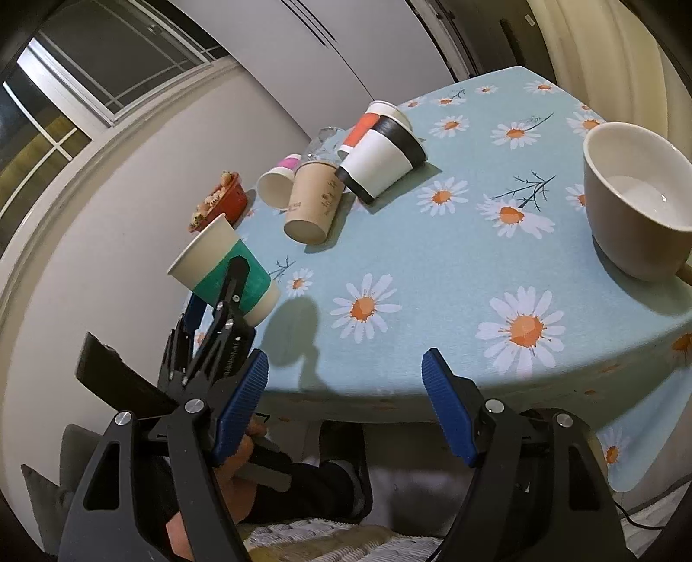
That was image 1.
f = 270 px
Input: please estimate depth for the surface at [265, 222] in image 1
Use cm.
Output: 45.8 centimetres
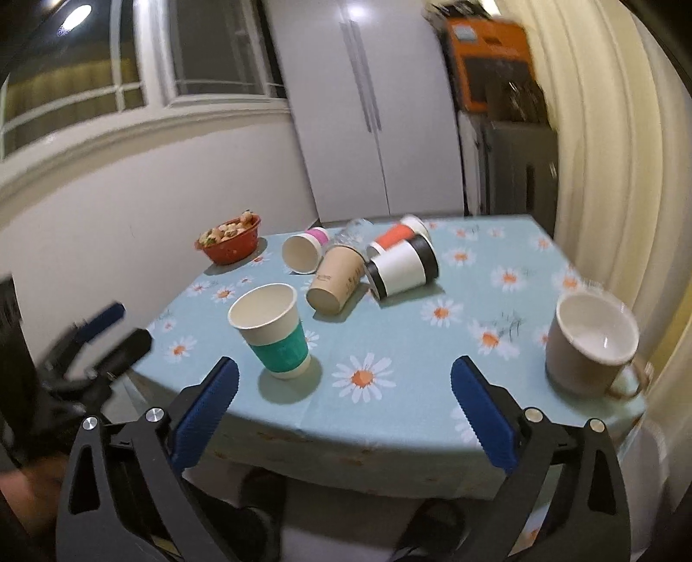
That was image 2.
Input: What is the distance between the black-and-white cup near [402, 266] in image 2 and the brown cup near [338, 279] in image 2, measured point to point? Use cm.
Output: 8.6 centimetres
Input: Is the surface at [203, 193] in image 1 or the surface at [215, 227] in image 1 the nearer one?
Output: the surface at [215, 227] in image 1
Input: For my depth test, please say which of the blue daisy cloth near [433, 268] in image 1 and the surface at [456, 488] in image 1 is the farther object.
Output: the surface at [456, 488] in image 1
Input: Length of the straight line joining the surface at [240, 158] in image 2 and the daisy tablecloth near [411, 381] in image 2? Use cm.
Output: 124.3 centimetres
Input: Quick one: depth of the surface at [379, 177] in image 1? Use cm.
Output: 26.3 centimetres
